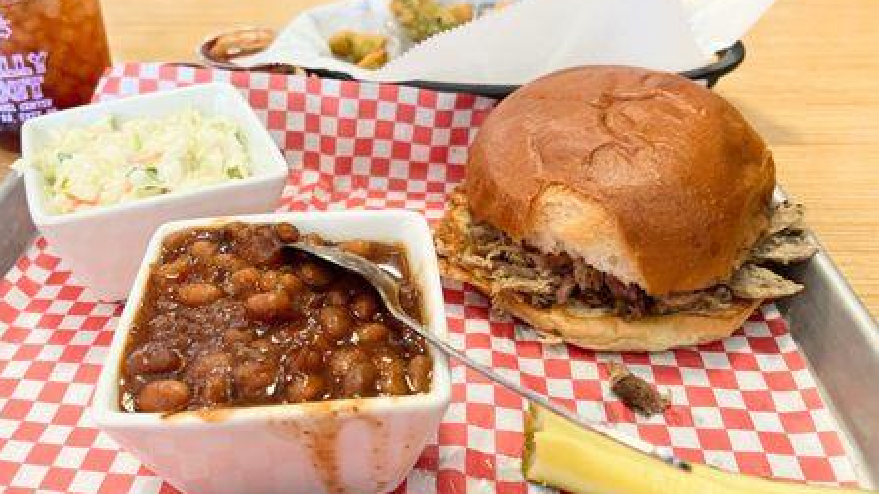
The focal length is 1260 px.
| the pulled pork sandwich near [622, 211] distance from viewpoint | 44.6 cm |
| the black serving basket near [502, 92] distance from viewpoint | 54.8 cm |
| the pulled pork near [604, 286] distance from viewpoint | 46.1 cm |
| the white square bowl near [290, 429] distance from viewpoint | 36.2 cm |
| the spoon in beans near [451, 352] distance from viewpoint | 37.1 cm |
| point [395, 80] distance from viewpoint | 56.2 cm |
